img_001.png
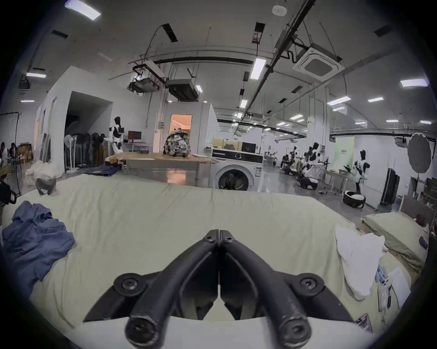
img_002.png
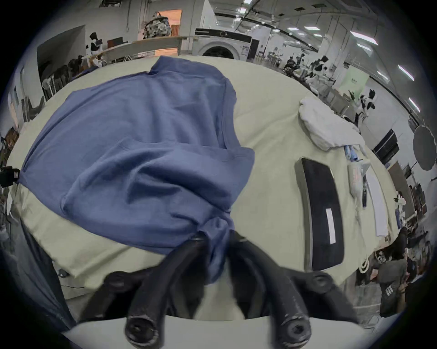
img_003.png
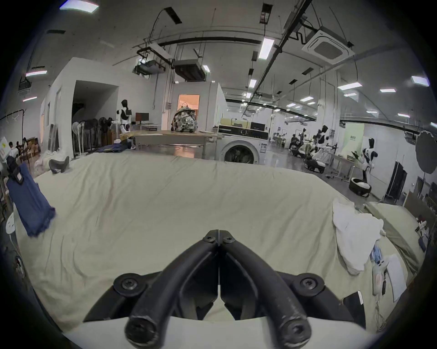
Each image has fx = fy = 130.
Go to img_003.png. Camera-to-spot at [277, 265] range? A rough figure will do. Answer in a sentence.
Relative to the camera, the spot at [277, 265] sits at a depth of 0.2 metres.
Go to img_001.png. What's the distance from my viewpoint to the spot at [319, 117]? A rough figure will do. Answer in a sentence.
The camera depth at the spot at [319, 117] is 4.8 metres.
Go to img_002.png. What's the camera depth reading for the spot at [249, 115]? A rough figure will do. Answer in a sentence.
Looking through the camera, the spot at [249, 115] is about 0.2 metres away.
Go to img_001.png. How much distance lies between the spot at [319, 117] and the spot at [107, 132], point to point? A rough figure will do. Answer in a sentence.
The Euclidean distance from the spot at [319, 117] to the spot at [107, 132] measures 9.4 metres.
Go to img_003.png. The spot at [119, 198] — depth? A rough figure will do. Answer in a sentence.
From the lens, the spot at [119, 198] is about 0.4 metres away.
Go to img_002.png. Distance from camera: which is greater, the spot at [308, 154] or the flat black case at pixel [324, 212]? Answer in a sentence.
Of the two, the spot at [308, 154] and the flat black case at pixel [324, 212], the farther is the spot at [308, 154].
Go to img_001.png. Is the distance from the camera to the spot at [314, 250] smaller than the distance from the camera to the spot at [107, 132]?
yes
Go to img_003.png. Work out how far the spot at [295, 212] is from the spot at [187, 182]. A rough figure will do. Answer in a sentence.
A straight line from the spot at [295, 212] to the spot at [187, 182] would be 0.5 metres long.
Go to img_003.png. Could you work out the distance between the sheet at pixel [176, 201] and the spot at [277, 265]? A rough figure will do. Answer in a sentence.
The distance separating the sheet at pixel [176, 201] and the spot at [277, 265] is roughly 0.4 metres.
